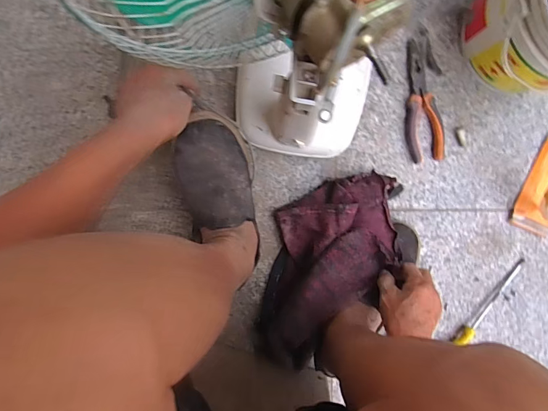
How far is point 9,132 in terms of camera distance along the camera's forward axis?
0.557 m

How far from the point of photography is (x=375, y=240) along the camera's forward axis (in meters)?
0.493

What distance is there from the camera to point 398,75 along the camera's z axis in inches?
20.96

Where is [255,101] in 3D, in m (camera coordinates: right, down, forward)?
(-0.024, -0.144, 0.501)

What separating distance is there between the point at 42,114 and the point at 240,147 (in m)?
0.310

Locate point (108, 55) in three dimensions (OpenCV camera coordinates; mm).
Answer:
(-235, -215, 539)

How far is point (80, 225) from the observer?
1.049 ft

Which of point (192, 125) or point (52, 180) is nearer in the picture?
point (52, 180)

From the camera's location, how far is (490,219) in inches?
22.02

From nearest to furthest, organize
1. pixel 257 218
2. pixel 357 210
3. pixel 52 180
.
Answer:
pixel 52 180, pixel 357 210, pixel 257 218

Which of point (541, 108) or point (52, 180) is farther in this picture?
point (541, 108)

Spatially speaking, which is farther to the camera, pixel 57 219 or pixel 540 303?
pixel 540 303

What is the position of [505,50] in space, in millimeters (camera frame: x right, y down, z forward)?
(278, -185, 407)

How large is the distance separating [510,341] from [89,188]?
661mm

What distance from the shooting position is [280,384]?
528 millimetres

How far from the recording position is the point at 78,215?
1.040ft

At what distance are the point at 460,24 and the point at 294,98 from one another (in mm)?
380

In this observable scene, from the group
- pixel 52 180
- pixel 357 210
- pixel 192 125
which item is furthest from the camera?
pixel 357 210

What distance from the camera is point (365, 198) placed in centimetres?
51.5

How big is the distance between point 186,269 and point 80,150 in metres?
0.155

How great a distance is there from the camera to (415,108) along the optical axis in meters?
0.530

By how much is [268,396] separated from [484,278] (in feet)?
1.281

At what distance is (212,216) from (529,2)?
42.4cm
